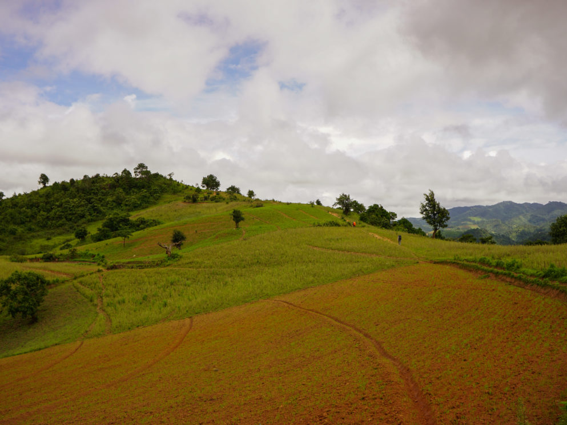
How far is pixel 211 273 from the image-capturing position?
2487 centimetres

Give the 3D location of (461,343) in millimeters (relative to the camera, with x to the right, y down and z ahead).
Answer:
(5447, 4047, 8889)

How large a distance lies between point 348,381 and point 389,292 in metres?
8.70

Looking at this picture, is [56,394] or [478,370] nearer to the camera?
[478,370]

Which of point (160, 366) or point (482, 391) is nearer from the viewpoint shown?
point (482, 391)

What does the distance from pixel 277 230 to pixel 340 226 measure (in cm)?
1017

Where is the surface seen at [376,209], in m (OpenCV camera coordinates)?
(21.61, -0.56, 67.43)

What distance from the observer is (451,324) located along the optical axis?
33.9 ft

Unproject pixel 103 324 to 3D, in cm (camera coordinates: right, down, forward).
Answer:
(-1040, 650, 1634)

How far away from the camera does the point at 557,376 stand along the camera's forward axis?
6.78 meters

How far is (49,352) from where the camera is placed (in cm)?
1359

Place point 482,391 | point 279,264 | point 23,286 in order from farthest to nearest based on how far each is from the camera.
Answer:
1. point 279,264
2. point 23,286
3. point 482,391

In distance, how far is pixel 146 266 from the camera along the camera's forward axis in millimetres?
29779

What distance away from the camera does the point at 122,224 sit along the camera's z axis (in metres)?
57.7

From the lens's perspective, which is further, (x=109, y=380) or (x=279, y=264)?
(x=279, y=264)

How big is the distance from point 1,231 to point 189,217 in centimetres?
4497

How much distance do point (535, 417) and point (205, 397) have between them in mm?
7429

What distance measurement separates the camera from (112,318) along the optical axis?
1726 centimetres

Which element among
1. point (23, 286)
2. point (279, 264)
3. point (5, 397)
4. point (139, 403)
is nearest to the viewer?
point (139, 403)

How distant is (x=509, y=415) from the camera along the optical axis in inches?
228

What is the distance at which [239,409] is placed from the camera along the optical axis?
709 centimetres

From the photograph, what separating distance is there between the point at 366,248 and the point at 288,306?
1491 centimetres

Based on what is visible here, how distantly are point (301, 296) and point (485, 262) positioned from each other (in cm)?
1134
